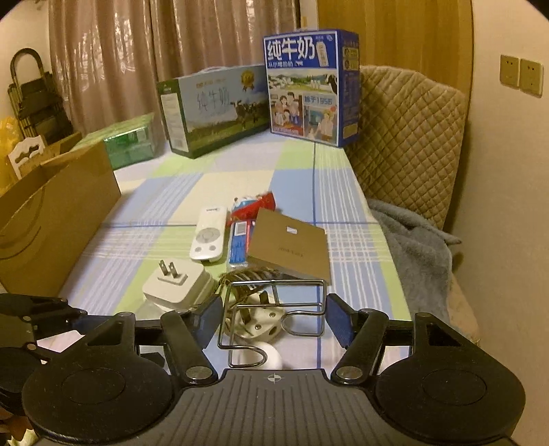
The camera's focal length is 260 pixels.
1. How much distance separates the camera from the spot at pixel x=220, y=84?
A: 112.3 cm
B: 53.0 cm
B
2. Which is farther away in this picture, the spot at pixel x=306, y=259 or the spot at pixel x=263, y=24?
A: the spot at pixel x=306, y=259
B: the spot at pixel x=263, y=24
B
3. Compute the depth of the spot at pixel x=263, y=116 in camera coordinates.
A: 67.6 cm
B: 111.7 cm
A
4. how far the spot at pixel x=480, y=315 from the spot at pixel x=306, y=259
A: 71.7 cm
B: 45.5 cm
C: 113.1 cm
A
5. Which lies at the greater depth: the spot at pixel x=96, y=221 or the spot at pixel x=384, y=194?
A: the spot at pixel x=384, y=194
B: the spot at pixel x=96, y=221
A
6. What's the depth to the spot at pixel x=480, y=315?
A: 7.1 cm
B: 28.9 cm
C: 14.4 cm
D: 58.1 cm
D
7. what's the real distance the spot at pixel x=96, y=221 to the spot at pixel x=263, y=24
A: 138.2 cm
B: 205.7 cm
A
